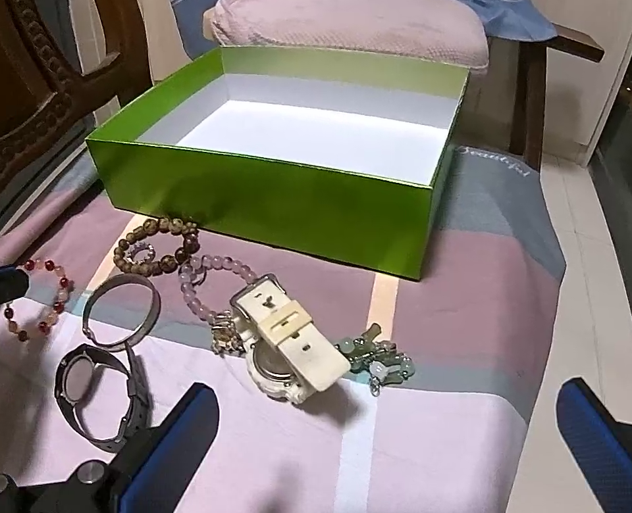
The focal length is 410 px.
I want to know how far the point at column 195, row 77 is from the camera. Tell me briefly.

Roughly 383 millimetres.

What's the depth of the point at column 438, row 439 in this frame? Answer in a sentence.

The point at column 438, row 439 sits about 178 millimetres away.

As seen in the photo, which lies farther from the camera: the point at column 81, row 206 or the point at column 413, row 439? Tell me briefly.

Looks like the point at column 81, row 206.

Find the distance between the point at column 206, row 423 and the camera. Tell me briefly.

Maybe 101 millimetres.

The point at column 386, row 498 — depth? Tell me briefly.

Approximately 162 millimetres.

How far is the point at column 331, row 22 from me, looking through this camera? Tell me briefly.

Close to 423 millimetres.

